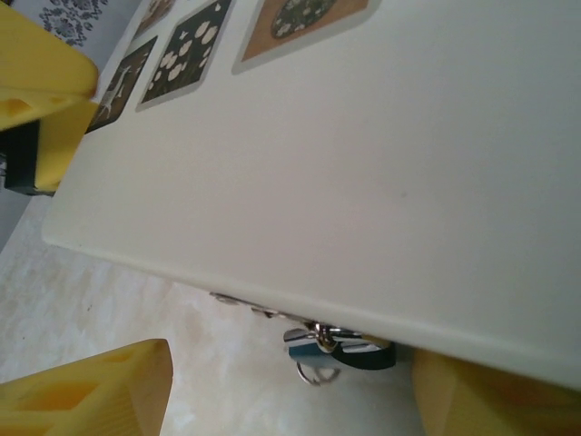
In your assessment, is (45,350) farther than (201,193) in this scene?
Yes

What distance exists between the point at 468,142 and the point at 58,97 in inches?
5.57

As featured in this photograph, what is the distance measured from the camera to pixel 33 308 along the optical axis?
350 mm

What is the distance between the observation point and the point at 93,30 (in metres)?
0.646

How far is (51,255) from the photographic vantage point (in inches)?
14.96

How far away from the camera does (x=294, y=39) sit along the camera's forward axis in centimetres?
6.9

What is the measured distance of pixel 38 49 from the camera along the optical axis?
0.124 metres

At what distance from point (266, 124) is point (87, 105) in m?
0.172

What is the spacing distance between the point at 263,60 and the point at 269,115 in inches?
0.66

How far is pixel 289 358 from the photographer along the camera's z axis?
0.143 meters

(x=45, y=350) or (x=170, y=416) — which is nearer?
(x=170, y=416)

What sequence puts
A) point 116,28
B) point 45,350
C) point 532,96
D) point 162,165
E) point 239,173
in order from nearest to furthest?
point 532,96, point 239,173, point 162,165, point 45,350, point 116,28

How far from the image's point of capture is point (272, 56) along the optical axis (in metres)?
0.072

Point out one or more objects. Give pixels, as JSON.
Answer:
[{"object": "box", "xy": [363, 163]}, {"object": "small wire ring", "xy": [317, 372]}, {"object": "tiny blue padlock", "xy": [334, 348]}]

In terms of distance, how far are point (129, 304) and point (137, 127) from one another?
165 mm

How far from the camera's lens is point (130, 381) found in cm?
7.1

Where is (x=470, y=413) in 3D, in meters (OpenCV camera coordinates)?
(0.034, 0.036, 0.067)

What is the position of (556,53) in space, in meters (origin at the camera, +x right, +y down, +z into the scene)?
(0.029, -0.018, 0.038)
